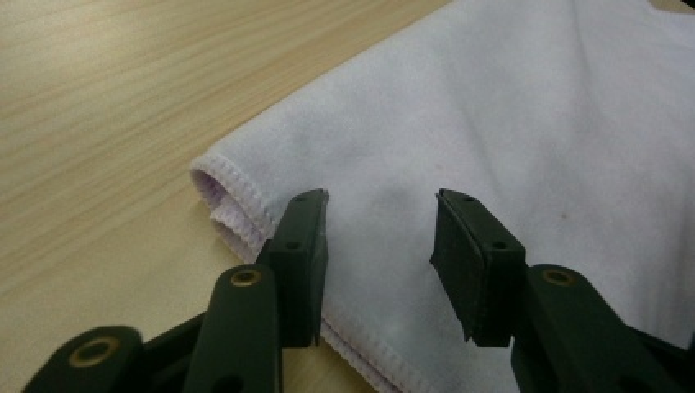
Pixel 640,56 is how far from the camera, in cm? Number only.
24.1
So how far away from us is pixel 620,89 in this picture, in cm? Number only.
21.5
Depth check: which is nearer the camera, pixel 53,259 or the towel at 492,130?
pixel 53,259
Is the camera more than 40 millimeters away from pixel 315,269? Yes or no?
Yes
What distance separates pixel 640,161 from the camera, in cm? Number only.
18.0
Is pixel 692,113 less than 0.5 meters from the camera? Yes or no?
Yes
